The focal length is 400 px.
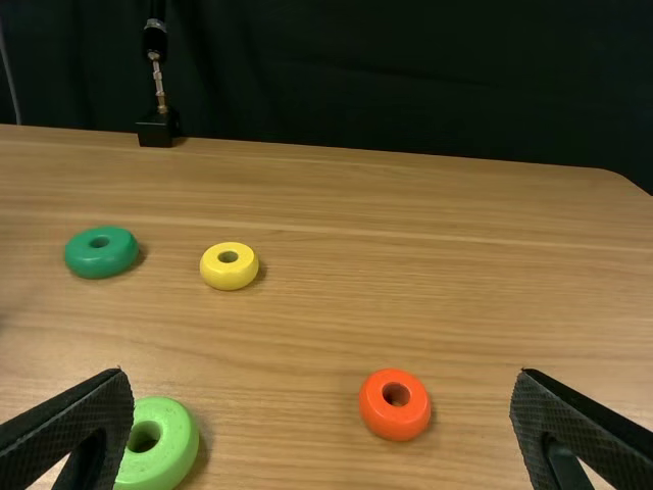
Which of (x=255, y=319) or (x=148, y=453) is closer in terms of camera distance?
(x=148, y=453)

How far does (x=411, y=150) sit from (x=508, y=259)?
1.137 feet

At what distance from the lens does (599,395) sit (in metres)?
0.271

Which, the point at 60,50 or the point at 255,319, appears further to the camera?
the point at 60,50

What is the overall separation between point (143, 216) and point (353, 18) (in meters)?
0.432

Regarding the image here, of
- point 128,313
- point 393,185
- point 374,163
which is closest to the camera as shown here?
point 128,313

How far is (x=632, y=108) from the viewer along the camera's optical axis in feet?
2.027

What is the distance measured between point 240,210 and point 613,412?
1.305ft

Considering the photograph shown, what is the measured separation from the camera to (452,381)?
10.74 inches

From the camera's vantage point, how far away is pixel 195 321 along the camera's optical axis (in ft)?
0.991

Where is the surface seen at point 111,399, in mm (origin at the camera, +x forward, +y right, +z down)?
(88, -47, 34)

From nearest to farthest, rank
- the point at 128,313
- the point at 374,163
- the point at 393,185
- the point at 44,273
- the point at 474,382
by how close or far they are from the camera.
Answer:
1. the point at 474,382
2. the point at 128,313
3. the point at 44,273
4. the point at 393,185
5. the point at 374,163

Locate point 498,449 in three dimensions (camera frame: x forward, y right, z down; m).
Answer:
(0.235, 0.107, 0.122)

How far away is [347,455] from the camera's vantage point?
226 millimetres

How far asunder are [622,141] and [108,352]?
0.785 m

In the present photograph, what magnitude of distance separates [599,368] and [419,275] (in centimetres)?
15.2

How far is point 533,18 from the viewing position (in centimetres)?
57.0

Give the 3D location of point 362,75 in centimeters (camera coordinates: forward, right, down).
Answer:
(63.5, 6.9, -27.7)

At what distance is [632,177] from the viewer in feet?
2.211

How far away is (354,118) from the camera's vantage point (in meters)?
0.673

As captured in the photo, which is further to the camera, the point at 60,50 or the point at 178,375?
the point at 60,50

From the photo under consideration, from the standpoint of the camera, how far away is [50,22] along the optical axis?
0.621 metres

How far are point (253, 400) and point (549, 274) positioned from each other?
304 mm
